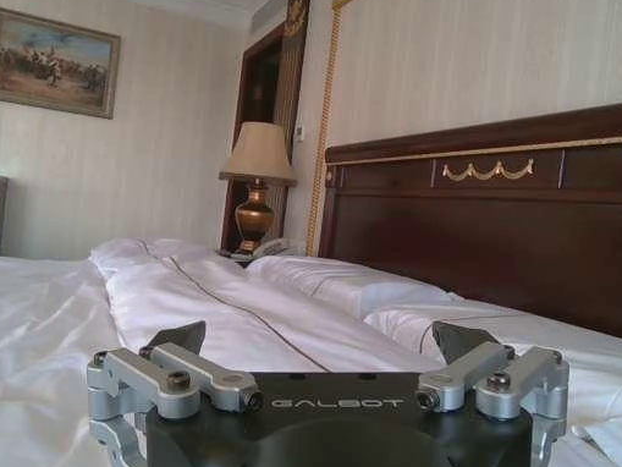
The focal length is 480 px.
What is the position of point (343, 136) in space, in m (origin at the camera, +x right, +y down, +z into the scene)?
(0.155, -0.466, 2.288)

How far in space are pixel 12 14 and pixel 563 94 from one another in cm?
338.6

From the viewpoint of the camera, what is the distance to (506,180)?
4.474ft

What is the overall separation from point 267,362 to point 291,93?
2.468 metres

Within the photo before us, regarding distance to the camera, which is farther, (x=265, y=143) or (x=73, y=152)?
(x=73, y=152)

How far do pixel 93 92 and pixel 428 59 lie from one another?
2.553 metres

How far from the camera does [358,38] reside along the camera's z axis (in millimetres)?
2242

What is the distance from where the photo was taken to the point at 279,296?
0.902m

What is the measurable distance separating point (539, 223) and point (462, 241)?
27.5cm

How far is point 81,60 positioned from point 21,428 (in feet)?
11.184

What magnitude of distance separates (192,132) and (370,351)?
3.310 m

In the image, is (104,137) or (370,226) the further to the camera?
(104,137)

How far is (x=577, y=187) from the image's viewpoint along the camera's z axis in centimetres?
118.5

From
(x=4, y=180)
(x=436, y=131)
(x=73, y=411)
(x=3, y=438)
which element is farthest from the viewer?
(x=4, y=180)

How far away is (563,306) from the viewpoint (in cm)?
119.4

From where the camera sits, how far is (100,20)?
3320 mm

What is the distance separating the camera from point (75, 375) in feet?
2.010

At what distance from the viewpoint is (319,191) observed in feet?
7.991

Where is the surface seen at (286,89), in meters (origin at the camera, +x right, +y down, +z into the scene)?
(-0.153, -0.887, 2.926)

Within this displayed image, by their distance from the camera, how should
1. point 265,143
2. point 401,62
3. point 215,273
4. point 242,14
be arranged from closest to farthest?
point 215,273 < point 401,62 < point 265,143 < point 242,14

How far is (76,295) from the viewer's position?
102.7cm

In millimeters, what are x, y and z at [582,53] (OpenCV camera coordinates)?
(700, -467, 1237)

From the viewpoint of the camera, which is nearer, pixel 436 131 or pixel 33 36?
pixel 436 131
